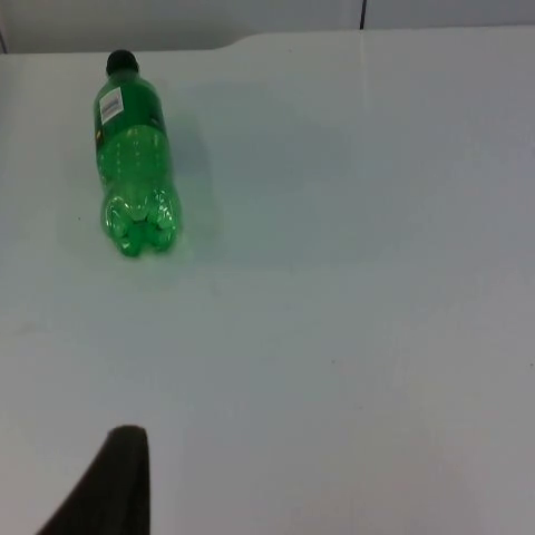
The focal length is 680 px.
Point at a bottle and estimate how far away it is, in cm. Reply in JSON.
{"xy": [142, 206], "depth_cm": 50.7}
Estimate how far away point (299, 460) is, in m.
0.414
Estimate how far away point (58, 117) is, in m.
0.672
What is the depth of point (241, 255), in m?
0.529
